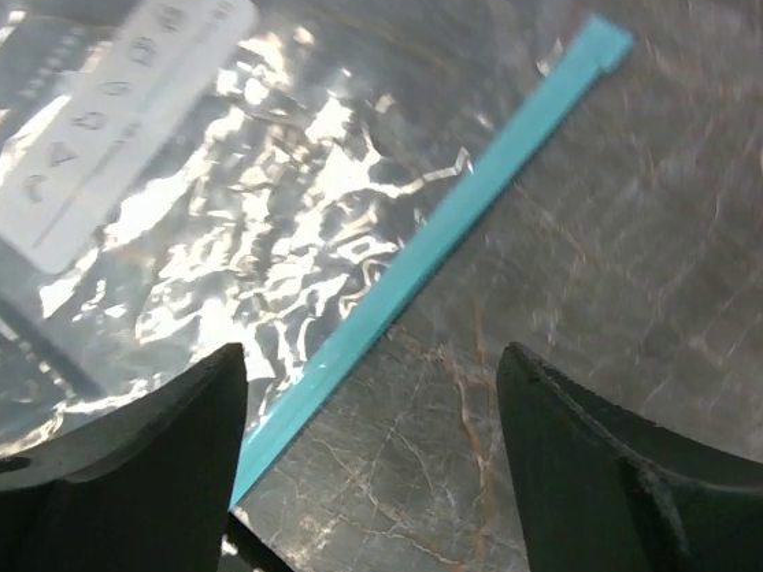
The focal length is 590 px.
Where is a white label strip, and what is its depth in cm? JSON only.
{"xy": [84, 162], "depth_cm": 21.9}
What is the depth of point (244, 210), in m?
0.22
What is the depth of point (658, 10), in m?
0.20
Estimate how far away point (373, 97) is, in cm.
21.2
